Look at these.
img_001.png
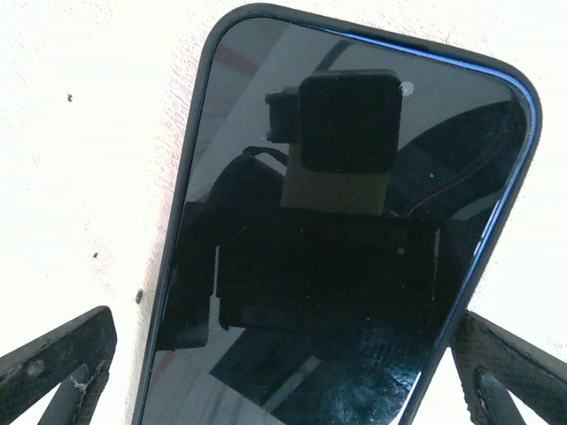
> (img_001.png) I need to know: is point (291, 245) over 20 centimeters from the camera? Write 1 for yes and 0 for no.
0
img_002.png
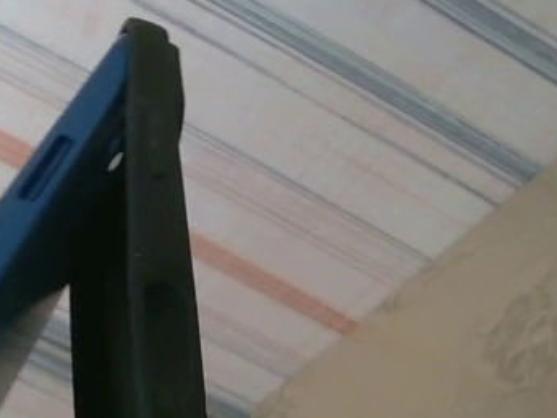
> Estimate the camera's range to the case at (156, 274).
9.0 centimeters.
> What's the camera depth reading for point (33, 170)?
Looks like 12.3 centimeters.
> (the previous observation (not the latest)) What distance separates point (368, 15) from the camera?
8.2 centimeters or so.
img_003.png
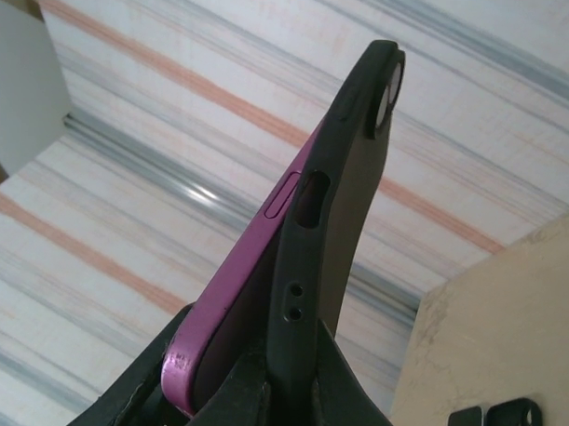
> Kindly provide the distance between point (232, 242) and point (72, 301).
approx 34.1 centimeters
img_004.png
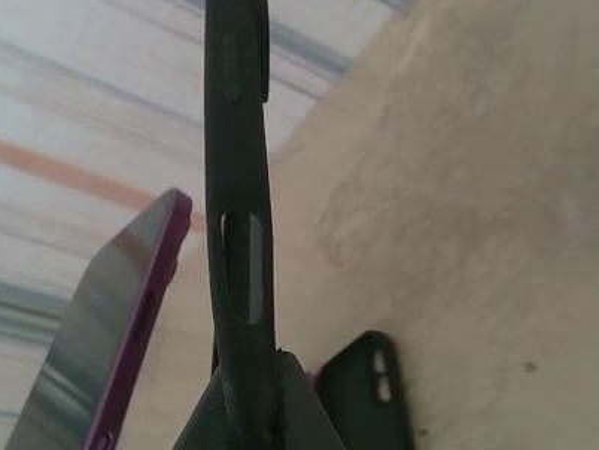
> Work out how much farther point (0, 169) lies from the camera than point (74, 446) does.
Roughly 46.2 centimeters.
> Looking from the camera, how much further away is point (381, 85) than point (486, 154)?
Around 11.9 centimeters, I think.
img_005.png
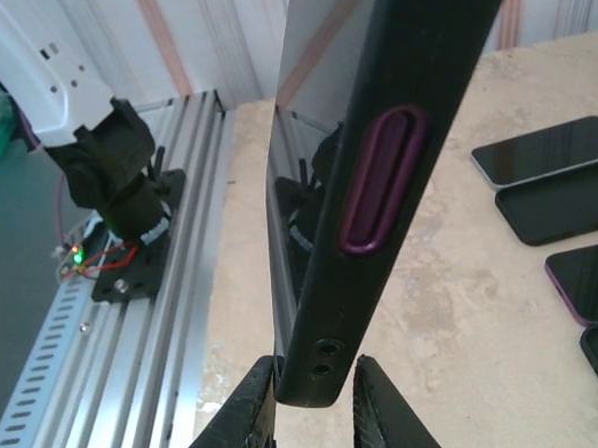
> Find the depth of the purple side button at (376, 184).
Looks like 5.7 centimeters.
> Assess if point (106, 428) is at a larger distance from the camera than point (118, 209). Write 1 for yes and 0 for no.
0
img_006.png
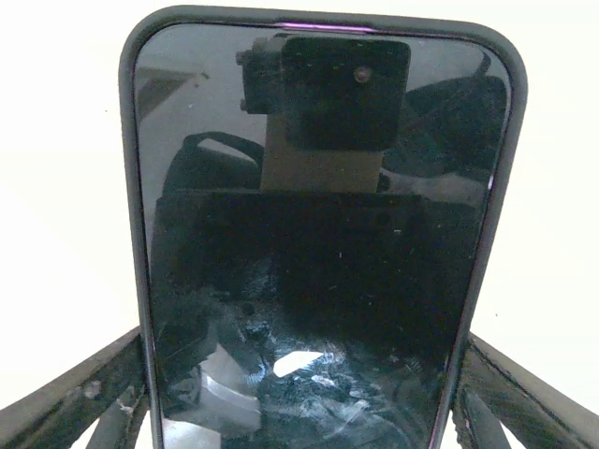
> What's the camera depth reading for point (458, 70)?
Depth: 6.6 centimeters.
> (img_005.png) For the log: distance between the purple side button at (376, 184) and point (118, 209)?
Best guess: 45.2 centimeters.
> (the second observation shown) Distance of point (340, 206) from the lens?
The depth is 62.4 centimeters.
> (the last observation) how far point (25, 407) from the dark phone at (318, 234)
About 5.7 centimeters apart.
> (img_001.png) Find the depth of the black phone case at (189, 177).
It's roughly 9.5 centimeters from the lens.
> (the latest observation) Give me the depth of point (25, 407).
Roughly 5.7 centimeters from the viewpoint.
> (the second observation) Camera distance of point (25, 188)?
That's 12.0 centimeters.
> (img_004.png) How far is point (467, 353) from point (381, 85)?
The distance is about 22.8 centimeters.
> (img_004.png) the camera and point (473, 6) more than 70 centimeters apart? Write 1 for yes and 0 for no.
0
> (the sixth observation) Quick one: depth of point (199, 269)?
About 7.9 centimeters from the camera.
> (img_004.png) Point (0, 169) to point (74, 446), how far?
About 54.6 centimeters, straight-line.
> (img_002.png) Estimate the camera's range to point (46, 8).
That's 53.7 centimeters.
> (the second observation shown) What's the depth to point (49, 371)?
Its depth is about 83.3 centimeters.
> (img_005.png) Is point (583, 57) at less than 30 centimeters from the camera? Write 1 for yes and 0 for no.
0
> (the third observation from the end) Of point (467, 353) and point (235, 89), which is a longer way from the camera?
Point (467, 353), it's more distant.
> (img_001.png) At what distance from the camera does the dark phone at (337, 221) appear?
Roughly 9.2 centimeters.
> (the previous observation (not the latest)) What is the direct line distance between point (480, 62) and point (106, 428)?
They're about 62.8 centimeters apart.
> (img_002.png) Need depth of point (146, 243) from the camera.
I'd estimate 9.3 centimeters.
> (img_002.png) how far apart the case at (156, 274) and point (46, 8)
roughly 51.6 centimeters
